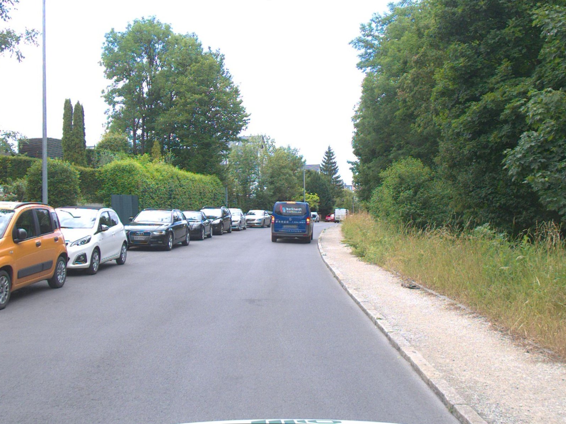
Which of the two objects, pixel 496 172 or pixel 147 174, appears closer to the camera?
pixel 496 172

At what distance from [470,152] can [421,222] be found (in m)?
5.40

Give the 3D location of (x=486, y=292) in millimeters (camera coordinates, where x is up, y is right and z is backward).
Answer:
(-1067, 2816, -7996)

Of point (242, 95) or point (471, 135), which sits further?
point (242, 95)

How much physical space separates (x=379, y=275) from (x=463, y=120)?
6097mm

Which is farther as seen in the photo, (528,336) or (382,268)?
(382,268)

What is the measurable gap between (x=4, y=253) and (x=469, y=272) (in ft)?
23.1

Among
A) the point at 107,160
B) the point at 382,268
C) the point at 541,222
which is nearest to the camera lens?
the point at 382,268

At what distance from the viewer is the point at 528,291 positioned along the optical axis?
23.4 feet

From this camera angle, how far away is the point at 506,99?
50.1 feet

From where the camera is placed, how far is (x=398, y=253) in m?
13.1

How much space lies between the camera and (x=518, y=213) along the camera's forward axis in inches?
652

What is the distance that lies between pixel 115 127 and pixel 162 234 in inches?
1232

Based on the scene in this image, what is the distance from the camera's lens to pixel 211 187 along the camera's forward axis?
144 feet

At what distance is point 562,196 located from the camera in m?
11.2

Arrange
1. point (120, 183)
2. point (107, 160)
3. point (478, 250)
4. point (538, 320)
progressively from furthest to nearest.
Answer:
point (107, 160) → point (120, 183) → point (478, 250) → point (538, 320)

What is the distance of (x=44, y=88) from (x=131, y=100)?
106 feet

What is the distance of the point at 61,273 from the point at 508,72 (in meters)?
12.6

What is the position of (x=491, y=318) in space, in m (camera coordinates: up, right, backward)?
(-1.30, 2.69, -7.44)

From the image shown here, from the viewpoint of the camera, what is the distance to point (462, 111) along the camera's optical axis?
56.9ft

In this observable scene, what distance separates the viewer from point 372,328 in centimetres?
748

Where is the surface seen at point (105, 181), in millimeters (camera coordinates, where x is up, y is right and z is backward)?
(1476, -8883, -28351)

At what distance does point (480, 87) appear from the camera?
1669 cm
